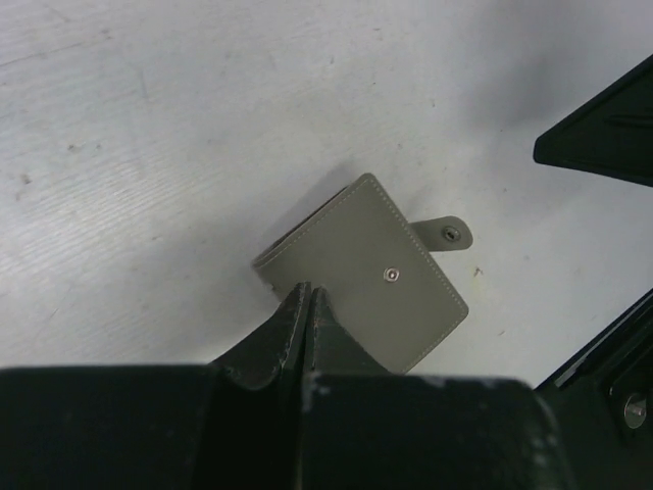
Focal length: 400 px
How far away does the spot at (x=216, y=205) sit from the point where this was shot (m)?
Approx. 0.209 meters.
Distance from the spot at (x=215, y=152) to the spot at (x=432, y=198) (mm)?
Approx. 136 millimeters.
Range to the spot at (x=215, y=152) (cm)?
Approx. 20.8 centimeters.
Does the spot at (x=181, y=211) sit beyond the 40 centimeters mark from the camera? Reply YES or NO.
NO.
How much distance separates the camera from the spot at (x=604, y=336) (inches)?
Approx. 12.8 inches.
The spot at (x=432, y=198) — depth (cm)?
Approx. 25.8 centimeters.
